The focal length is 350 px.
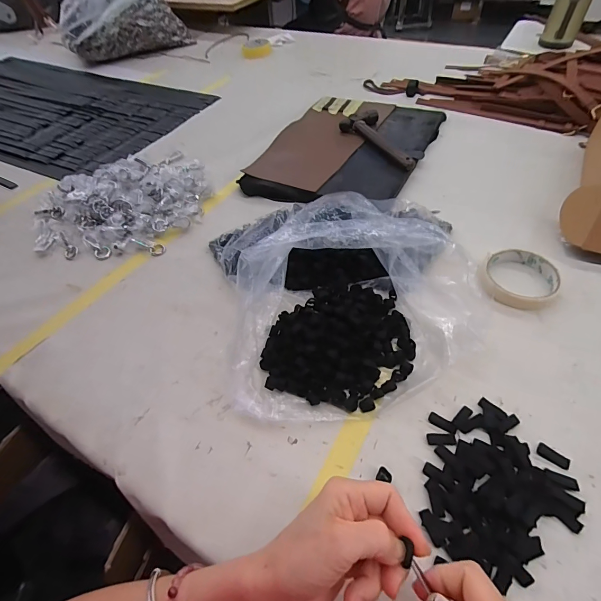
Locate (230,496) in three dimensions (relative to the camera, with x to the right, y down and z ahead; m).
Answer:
(-0.062, 0.175, 0.308)

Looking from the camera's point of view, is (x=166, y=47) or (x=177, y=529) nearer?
(x=177, y=529)

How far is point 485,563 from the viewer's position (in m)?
0.266

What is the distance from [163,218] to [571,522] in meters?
0.593

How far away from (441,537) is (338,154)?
605 millimetres

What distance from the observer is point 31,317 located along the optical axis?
0.463 metres

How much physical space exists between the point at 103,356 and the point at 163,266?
15.2 centimetres

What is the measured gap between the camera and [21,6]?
128.7 cm

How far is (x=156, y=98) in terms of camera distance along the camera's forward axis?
84.0cm

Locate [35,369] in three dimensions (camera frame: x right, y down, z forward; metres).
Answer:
(-0.307, 0.080, 0.401)

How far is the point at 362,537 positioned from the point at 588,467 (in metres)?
0.237

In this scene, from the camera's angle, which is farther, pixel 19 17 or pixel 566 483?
pixel 19 17

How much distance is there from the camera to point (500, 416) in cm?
32.8

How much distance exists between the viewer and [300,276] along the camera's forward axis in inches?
17.51

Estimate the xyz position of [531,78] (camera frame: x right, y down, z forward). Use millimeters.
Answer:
(458, -440, 686)

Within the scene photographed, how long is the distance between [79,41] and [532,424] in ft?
4.580

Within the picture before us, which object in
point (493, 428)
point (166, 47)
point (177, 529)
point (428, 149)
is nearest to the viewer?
point (177, 529)

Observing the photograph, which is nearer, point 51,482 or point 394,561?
point 394,561

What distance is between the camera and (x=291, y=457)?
1.075 feet

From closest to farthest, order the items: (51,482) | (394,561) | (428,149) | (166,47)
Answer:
1. (394,561)
2. (51,482)
3. (428,149)
4. (166,47)

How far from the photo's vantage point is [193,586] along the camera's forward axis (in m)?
0.232

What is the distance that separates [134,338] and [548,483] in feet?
1.452

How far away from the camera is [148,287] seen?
1.552ft
